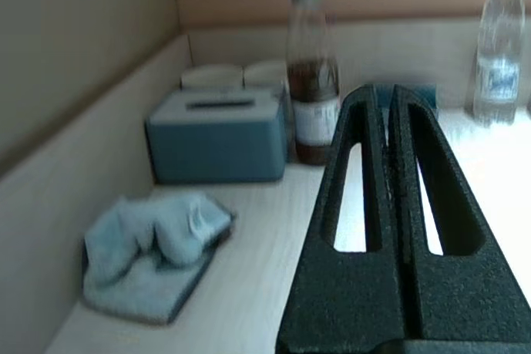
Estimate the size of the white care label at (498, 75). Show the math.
Real span: about 6.3 cm
Edges: (498, 59), (498, 102)
Span in pixels = 102 - 59 = 43 px
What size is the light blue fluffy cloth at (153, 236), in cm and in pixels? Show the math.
Real span: about 12.2 cm
Edges: (109, 313), (179, 193)
Span in pixels = sqrt((179 - 109)^2 + (313 - 193)^2) = 139 px
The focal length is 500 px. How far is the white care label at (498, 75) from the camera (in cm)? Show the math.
Distance from the camera = focal length * real span / span in pixels = 500 * 6.3 / 43 = 73.3 cm
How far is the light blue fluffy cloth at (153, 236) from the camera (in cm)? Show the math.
Distance from the camera = focal length * real span / span in pixels = 500 * 12.2 / 139 = 43.9 cm
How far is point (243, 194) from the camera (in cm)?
60.4
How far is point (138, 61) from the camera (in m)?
0.621
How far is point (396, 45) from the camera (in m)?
0.760
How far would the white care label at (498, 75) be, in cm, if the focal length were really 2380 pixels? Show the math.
Distance from the camera = focal length * real span / span in pixels = 2380 * 6.3 / 43 = 348.7 cm
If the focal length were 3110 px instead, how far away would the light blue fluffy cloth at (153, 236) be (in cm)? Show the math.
Distance from the camera = focal length * real span / span in pixels = 3110 * 12.2 / 139 = 273.0 cm
